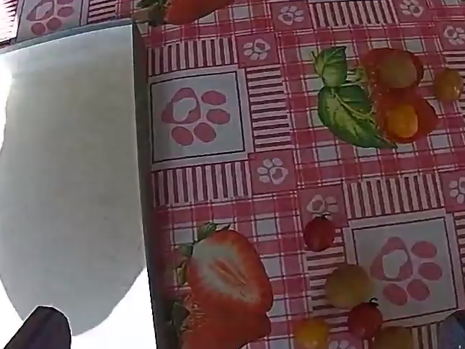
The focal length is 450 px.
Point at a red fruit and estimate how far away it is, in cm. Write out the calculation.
Location: (226, 277)
Endpoints: (205, 225), (241, 316)
Span in pixels = sqrt((241 - 205)**2 + (316 - 225)**2) = 98 px
True span ~ 6.2 cm
Depth = focal length * true span / span in pixels = 450 * 6.2 / 98 = 28.5 cm
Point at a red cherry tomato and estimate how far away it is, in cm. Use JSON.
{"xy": [365, 320], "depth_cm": 25.5}
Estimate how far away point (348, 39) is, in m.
0.32
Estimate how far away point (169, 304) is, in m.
0.28
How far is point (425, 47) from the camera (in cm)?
30.9
